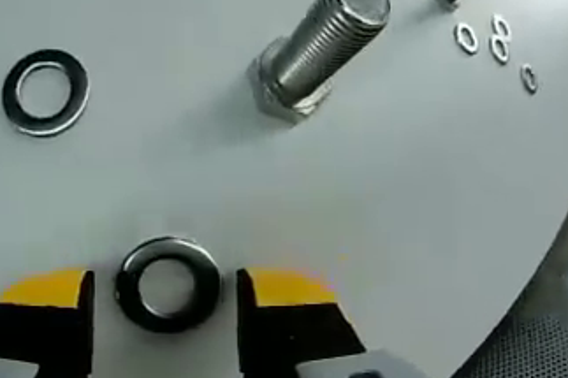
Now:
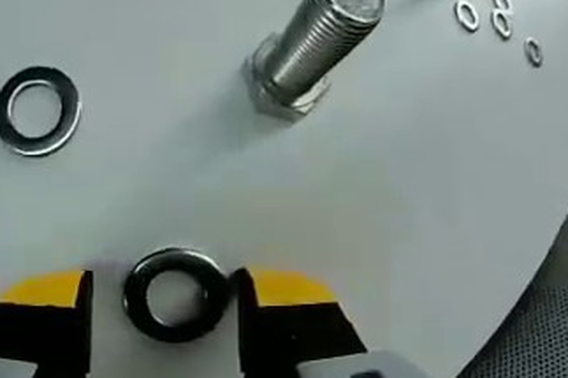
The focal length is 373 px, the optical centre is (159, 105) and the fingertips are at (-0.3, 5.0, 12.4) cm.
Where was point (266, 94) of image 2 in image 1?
[271, 94]
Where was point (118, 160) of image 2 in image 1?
[121, 147]
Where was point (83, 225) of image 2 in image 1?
[84, 212]
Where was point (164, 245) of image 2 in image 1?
[159, 234]
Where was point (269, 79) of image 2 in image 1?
[275, 80]
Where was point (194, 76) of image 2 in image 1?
[201, 72]
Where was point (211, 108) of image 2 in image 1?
[215, 104]
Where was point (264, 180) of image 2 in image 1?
[262, 178]
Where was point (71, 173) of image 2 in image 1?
[75, 156]
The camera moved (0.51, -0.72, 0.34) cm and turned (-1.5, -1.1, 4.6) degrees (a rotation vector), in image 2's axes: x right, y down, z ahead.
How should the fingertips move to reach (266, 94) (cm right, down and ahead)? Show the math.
Same point in image 1: (271, 94)
Lens distortion: small
Corrected for the turn = (271, 94) rotated by (1.5, 1.1, -4.6) degrees = (277, 75)
Parallax in y = 75 - 94 = -19 px
Pixels from centre = 75 - 105 = -30 px
Depth = (focal length * move down - pixels from centre * move ahead) / parallax = (373 * (-0.72) - (-30) * 0.34) / (-19) = (-268.56 - (-10.2)) / (-19) = -258.36 / (-19) = 13.6 cm
Right of the camera = (x - centre x) * depth / focal length = (266 - 159) * 13.6 / 373 = 3.9 cm
Down from the camera = (y - centre y) * depth / focal length = (94 - 105) * 13.6 / 373 = -0.4 cm
Offset = (right, down, depth) - fingertips = (3.9, -0.4, 13.6) - (-0.3, 5.0, 12.4) = (4.2, -5.4, 1.2) cm
Between the fingers? no
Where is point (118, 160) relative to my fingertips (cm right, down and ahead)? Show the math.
Same point in image 1: (121, 147)
Lens distortion: too large to triangulate
Estimated depth ~ 13.5 cm
Right of the camera = (x - centre x) * depth / focal length = (118 - 159) * 13.5 / 373 = -1.5 cm
Down from the camera = (y - centre y) * depth / focal length = (160 - 105) * 13.5 / 373 = 2.0 cm
Offset = (right, down, depth) - fingertips = (-1.5, 2.0, 13.5) - (-0.3, 5.0, 12.4) = (-1.2, -3.0, 1.1) cm
Between the fingers? no
